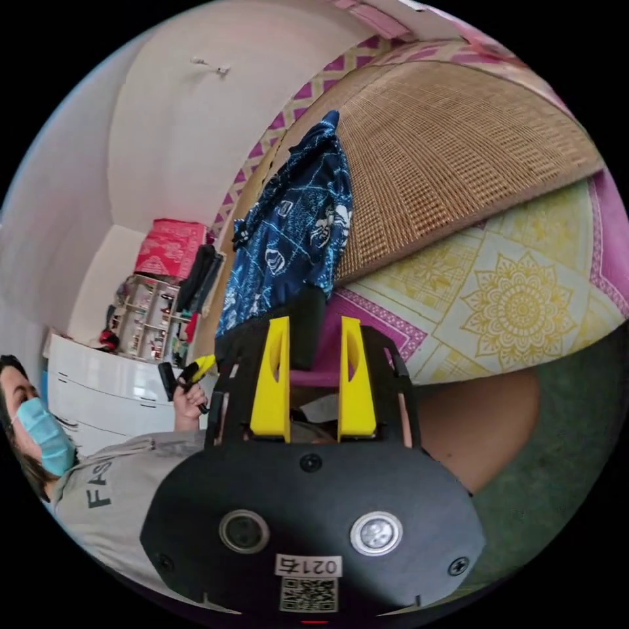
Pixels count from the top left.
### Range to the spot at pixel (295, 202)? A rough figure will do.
37 centimeters

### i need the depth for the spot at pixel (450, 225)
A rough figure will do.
12 centimeters

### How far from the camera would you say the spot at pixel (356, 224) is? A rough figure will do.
21 centimeters

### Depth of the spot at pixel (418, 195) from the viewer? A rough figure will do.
15 centimeters

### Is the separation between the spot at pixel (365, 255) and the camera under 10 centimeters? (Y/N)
N

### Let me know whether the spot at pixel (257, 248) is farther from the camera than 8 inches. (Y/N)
Y

